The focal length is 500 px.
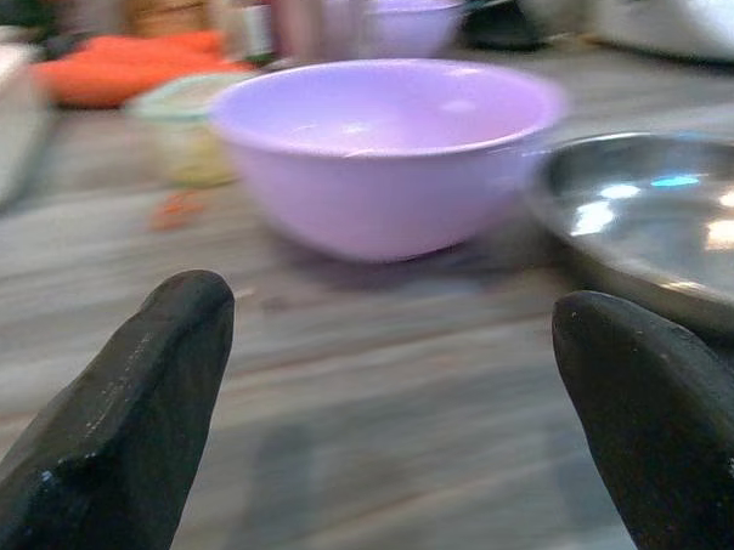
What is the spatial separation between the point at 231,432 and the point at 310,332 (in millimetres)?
46

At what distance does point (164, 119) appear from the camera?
25.9 centimetres

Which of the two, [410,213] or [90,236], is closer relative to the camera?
[410,213]

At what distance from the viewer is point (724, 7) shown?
17.65 inches

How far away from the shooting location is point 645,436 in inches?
2.82

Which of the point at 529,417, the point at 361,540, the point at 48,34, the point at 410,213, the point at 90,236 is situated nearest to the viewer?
the point at 361,540

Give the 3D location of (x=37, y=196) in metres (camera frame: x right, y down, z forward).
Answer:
(-0.187, -0.045, 0.276)

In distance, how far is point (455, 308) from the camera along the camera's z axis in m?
0.182

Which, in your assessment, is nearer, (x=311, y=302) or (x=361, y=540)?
(x=361, y=540)

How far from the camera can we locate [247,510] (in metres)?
0.120

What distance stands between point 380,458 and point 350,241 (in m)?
0.078

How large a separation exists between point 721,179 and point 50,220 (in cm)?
33.0

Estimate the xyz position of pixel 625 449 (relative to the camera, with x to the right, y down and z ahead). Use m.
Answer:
(0.040, 0.027, 0.077)

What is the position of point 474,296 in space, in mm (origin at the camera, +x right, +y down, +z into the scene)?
(40, 8, 187)

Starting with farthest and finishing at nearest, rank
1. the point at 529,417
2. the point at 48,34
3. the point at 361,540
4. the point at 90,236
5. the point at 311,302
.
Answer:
the point at 48,34
the point at 90,236
the point at 311,302
the point at 529,417
the point at 361,540

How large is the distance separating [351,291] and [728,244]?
6.28 inches

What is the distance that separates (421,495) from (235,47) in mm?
536

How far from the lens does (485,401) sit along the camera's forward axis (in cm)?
14.6

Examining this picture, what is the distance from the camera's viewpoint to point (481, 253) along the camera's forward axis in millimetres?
209

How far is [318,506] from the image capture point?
12.1cm

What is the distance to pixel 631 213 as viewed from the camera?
22.0 cm

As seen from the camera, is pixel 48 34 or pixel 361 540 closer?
pixel 361 540

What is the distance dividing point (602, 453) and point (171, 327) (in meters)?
0.074
